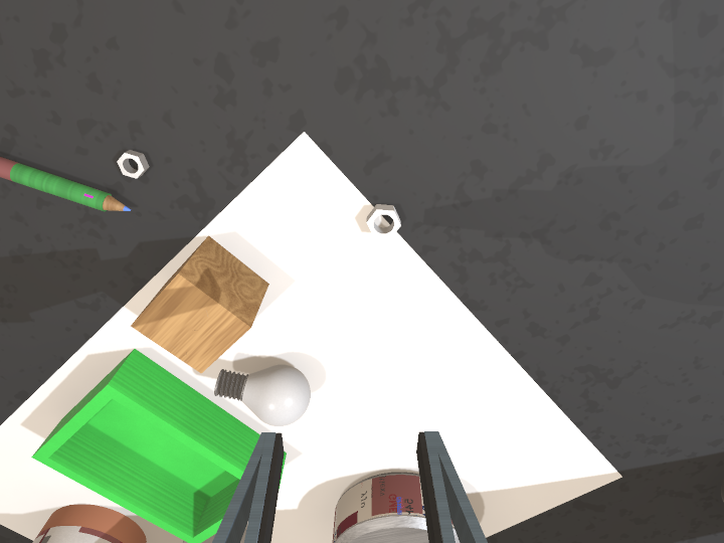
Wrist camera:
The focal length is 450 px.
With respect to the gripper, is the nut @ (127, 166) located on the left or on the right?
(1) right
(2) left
2
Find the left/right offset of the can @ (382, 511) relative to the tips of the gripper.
right 1.6 cm
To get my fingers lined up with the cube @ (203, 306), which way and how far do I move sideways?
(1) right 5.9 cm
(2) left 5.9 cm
2
